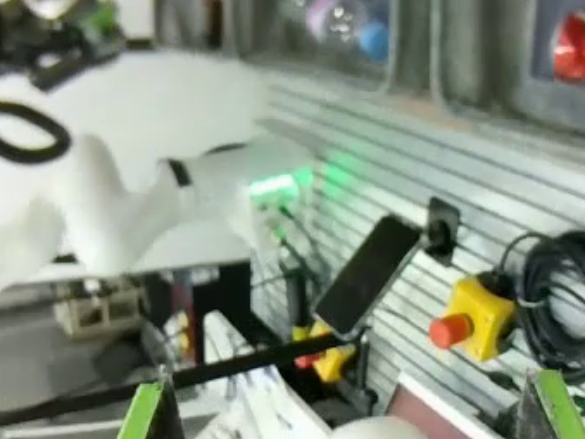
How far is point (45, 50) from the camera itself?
1.753 ft

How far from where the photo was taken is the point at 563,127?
44.2 centimetres

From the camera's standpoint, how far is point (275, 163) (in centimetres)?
107.0

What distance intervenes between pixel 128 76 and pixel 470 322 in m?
1.166

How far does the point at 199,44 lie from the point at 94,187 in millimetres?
291

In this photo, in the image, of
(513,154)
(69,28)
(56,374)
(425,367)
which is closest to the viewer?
(69,28)

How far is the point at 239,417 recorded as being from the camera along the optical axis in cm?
122.3

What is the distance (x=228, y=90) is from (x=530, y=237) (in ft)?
3.995

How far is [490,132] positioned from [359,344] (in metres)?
0.626

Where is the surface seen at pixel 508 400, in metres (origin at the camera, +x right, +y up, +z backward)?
(0.264, -0.224, -0.724)

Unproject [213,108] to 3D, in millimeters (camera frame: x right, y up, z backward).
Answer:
(-223, 310, -1730)

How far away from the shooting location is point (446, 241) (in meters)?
0.783

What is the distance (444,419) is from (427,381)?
110 millimetres

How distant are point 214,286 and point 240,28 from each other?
1.666m

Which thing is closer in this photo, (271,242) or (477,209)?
(477,209)

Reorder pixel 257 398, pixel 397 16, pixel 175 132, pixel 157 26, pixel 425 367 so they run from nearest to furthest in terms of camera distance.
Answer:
pixel 397 16 → pixel 425 367 → pixel 157 26 → pixel 257 398 → pixel 175 132

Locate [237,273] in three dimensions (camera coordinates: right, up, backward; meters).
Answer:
(-0.204, -0.200, -2.304)

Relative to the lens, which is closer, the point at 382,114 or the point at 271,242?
the point at 382,114

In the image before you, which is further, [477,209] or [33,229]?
[33,229]

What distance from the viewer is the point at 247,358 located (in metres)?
0.736

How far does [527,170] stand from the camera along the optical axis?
655mm

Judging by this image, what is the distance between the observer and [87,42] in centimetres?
54.0

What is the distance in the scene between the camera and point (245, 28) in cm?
71.4
